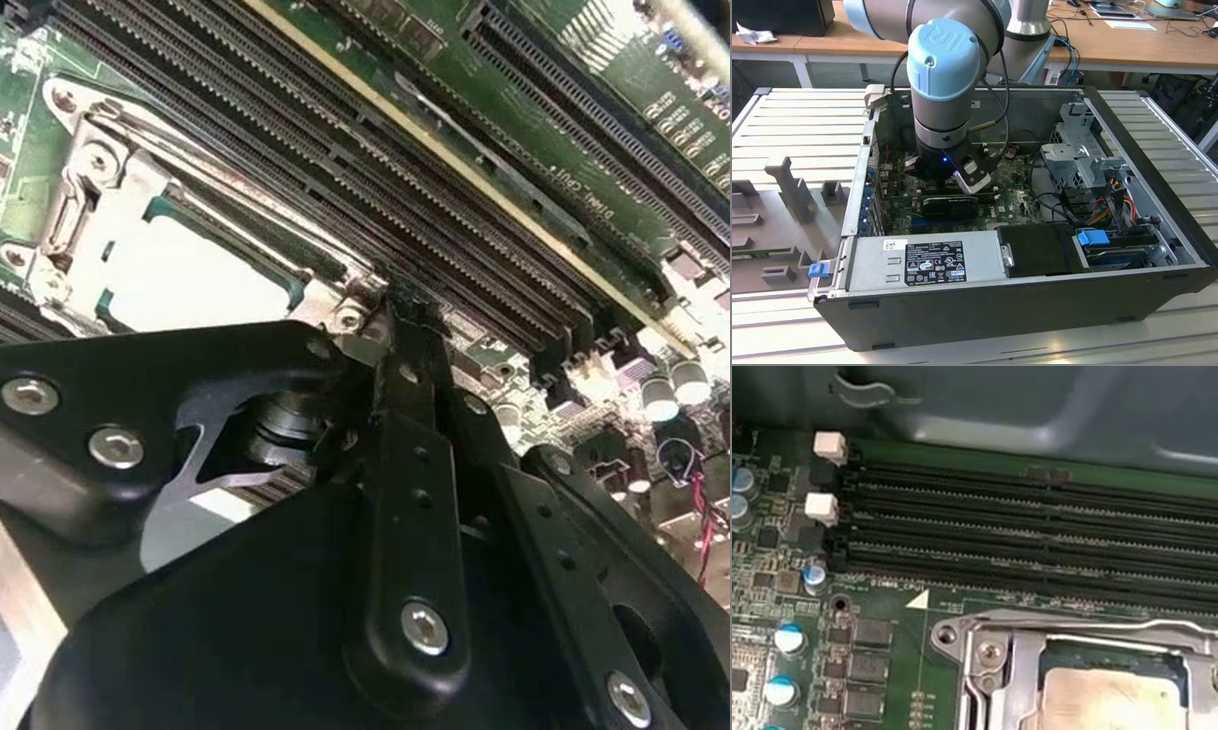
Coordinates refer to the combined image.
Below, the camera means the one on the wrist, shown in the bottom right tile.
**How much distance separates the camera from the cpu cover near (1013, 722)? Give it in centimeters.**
16.7 centimeters

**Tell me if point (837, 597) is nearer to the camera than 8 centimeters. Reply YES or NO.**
NO

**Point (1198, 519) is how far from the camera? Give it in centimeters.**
20.4 centimeters

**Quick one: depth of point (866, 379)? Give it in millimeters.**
180 millimeters

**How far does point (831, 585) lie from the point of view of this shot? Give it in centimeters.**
18.0 centimeters

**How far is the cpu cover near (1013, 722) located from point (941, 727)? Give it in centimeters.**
2.0 centimeters

